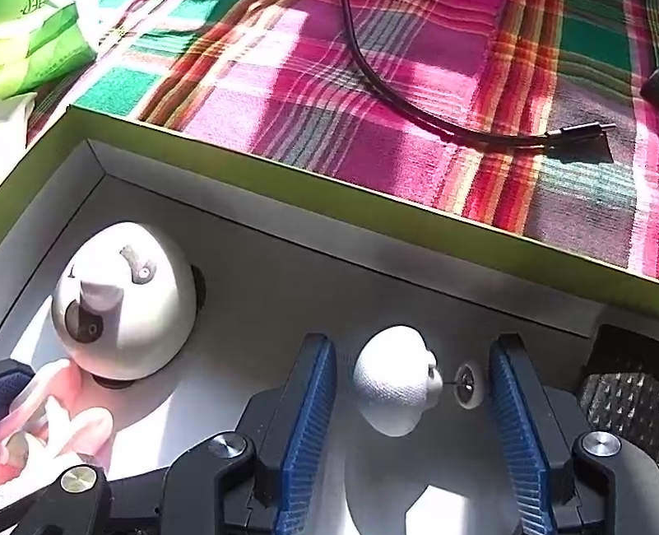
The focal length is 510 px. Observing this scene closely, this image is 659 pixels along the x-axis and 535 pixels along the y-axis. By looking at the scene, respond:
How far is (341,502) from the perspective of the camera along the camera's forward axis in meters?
0.116

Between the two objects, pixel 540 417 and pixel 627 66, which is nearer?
pixel 540 417

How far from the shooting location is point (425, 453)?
0.394ft

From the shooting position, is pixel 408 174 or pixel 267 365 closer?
pixel 267 365

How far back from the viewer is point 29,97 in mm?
199

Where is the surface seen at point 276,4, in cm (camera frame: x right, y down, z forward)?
(-3.0, -12.8, 22.6)

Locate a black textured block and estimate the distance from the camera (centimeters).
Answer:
[638,390], 9.9 centimeters

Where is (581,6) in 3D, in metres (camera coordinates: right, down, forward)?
(0.131, -0.139, 0.220)

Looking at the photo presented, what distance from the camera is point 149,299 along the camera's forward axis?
0.130 meters

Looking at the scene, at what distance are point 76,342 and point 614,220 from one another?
0.169 meters

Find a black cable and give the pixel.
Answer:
(366,72)

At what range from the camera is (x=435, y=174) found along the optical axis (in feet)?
0.539

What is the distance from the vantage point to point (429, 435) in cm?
12.2

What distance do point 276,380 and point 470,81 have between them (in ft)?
0.452

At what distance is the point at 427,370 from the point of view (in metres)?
0.108

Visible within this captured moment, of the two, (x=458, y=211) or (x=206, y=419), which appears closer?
(x=206, y=419)

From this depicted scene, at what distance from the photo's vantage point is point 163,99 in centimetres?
19.6

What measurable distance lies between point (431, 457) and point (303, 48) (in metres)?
0.169

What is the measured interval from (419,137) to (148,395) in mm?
123
